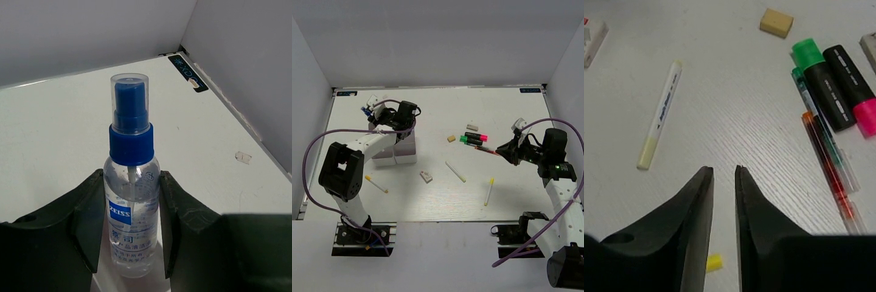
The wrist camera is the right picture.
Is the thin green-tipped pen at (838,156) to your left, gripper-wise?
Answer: no
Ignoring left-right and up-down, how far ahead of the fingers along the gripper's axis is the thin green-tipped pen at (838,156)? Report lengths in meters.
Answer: 0.118 m
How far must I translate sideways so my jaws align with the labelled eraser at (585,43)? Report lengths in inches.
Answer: left by 6.4 in
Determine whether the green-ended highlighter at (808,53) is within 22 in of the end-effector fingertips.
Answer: yes
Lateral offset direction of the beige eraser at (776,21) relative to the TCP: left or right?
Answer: right
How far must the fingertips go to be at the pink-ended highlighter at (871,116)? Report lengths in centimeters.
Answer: 24.1 cm
